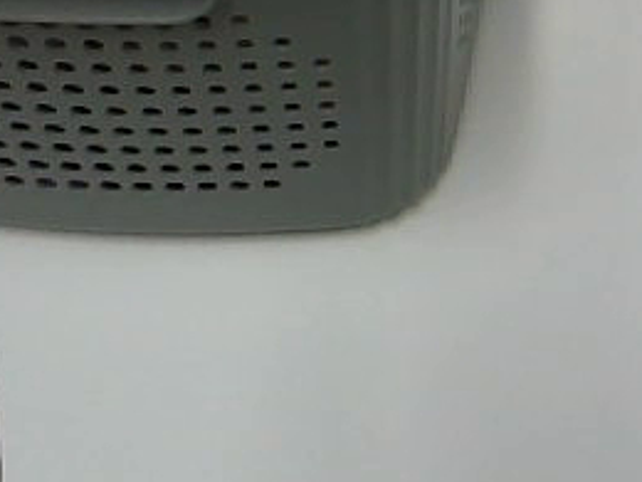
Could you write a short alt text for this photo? Close-up of the rounded corner of a perforated grey plastic object against a plain pale surface.
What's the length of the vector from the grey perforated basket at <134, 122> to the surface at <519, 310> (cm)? 14.0
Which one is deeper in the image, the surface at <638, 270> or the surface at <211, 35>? surface at <638, 270>
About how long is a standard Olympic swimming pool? An Olympic swimming pool is 50 metres long.
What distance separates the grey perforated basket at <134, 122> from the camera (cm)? 37.2
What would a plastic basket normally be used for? A plastic basket is normally used for holding, storing or carrying things.
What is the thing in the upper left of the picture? It looks like a grey plastic item, possibly a basket, with rounded corners and rows of small holes.
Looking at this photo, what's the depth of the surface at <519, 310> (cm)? 40.9
